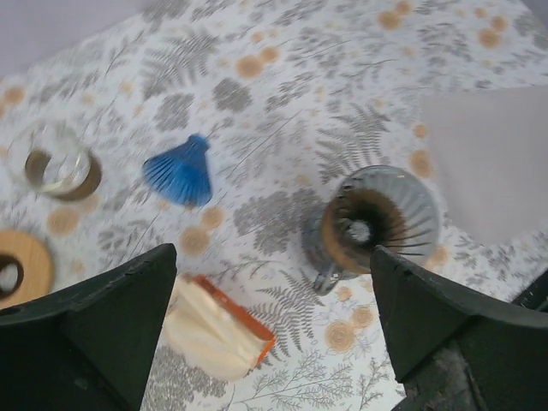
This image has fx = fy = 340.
if the hand moves 60 millimeters straight ahead, does it still fall short of the orange-and-cream coffee filter box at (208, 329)
Write 1 for yes and 0 for no.

0

Left/right offset of the orange-and-cream coffee filter box with respect to the end effector?

For the orange-and-cream coffee filter box: 67 millimeters left.

